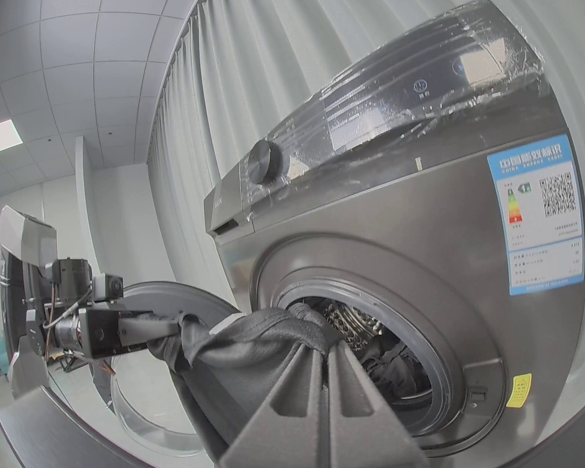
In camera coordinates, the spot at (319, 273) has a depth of 0.270 meters.
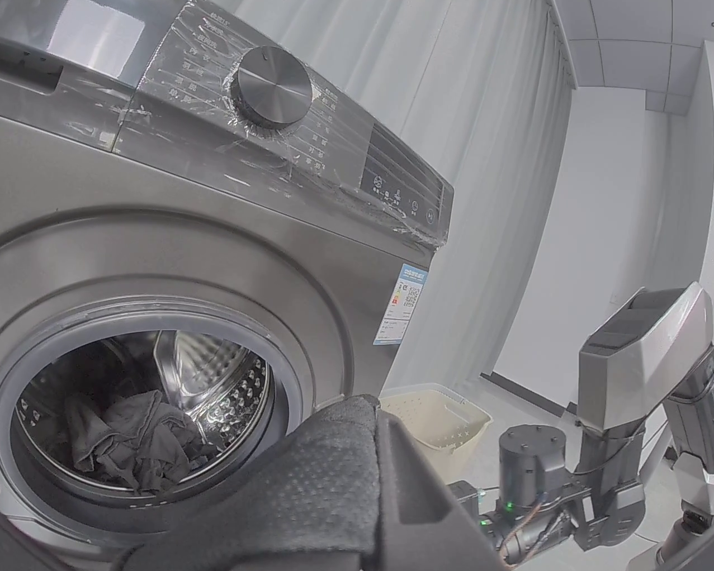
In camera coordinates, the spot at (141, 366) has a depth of 0.442 meters.
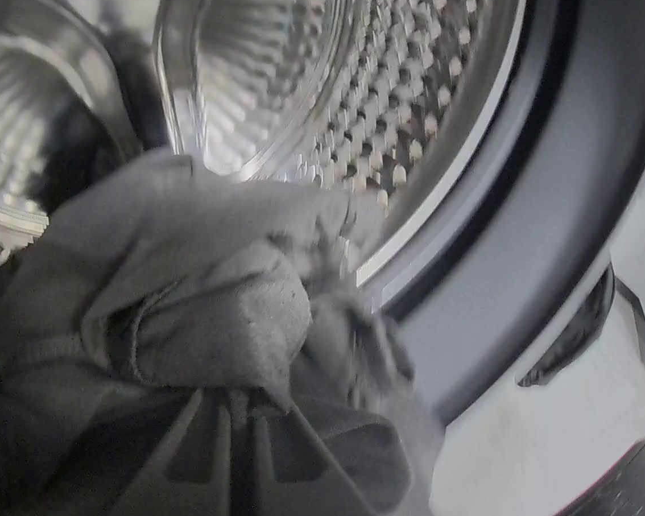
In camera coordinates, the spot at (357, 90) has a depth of 0.270 meters.
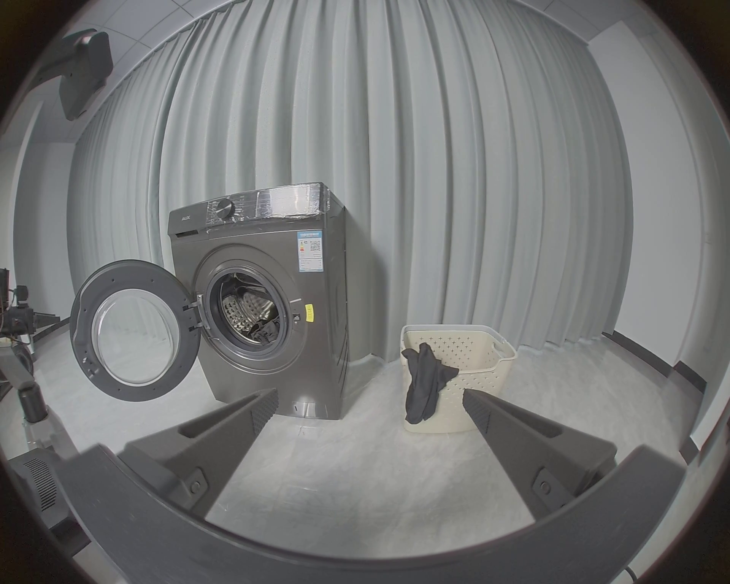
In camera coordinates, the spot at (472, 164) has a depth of 0.773 meters.
